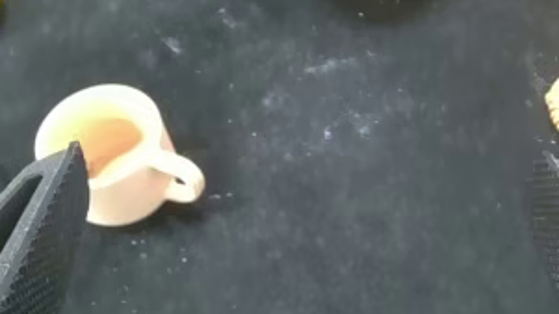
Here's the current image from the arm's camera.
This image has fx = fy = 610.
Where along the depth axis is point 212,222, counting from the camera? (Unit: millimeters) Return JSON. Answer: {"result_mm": 271}
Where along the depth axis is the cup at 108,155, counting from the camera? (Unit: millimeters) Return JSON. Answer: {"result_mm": 277}
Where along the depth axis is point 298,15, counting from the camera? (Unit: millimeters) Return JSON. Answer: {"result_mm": 341}
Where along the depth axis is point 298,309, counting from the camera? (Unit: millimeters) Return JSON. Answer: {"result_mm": 242}
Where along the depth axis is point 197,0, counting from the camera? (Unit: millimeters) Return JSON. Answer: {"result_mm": 358}
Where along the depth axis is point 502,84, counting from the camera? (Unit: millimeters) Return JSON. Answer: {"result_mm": 295}
